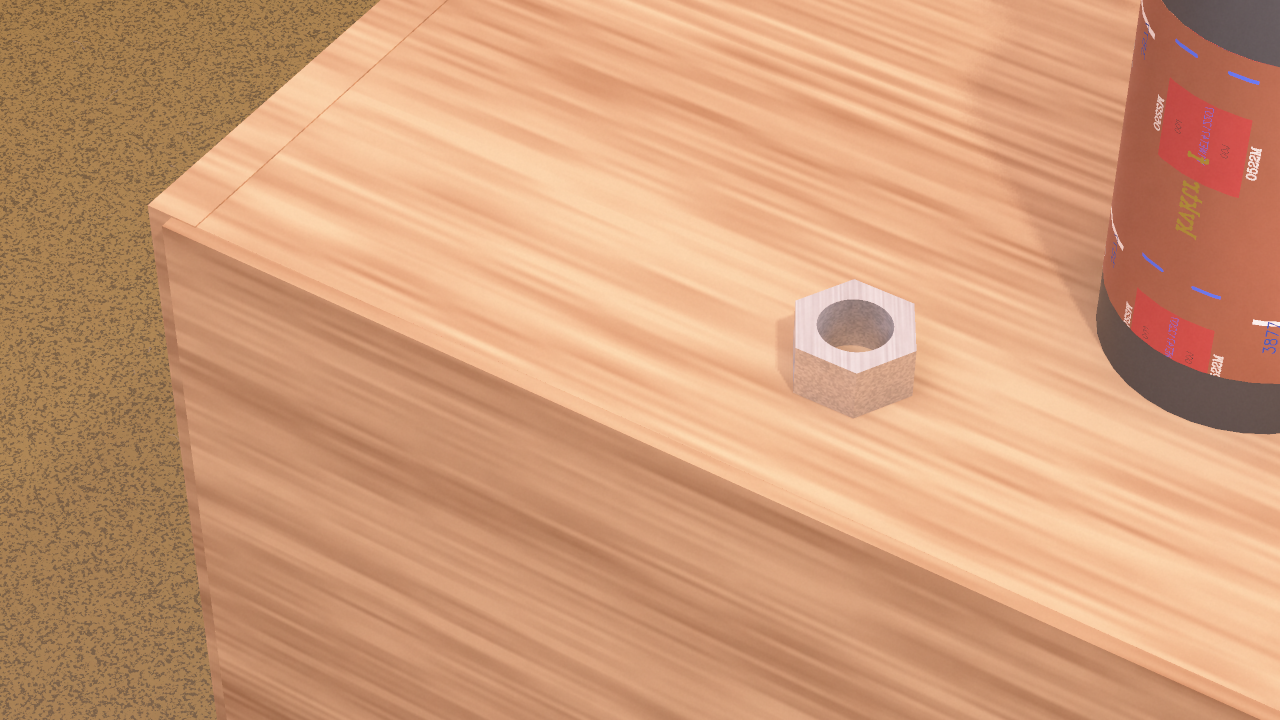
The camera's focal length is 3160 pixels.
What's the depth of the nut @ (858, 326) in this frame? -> The nut @ (858, 326) is at a depth of 687 mm.
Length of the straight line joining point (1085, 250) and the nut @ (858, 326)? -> Taking depth into account, point (1085, 250) and the nut @ (858, 326) are 62 mm apart.
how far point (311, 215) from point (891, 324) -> Point (311, 215) and point (891, 324) sit about 138 mm from each other.
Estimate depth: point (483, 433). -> From the lens, point (483, 433) is about 698 mm away.
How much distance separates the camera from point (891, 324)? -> The camera is separated from point (891, 324) by 679 mm.
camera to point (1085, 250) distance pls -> As far as I can tell, point (1085, 250) is 714 mm from the camera.
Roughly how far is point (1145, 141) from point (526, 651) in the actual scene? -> The distance of point (1145, 141) from point (526, 651) is about 198 mm.
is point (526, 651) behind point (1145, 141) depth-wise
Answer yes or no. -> yes
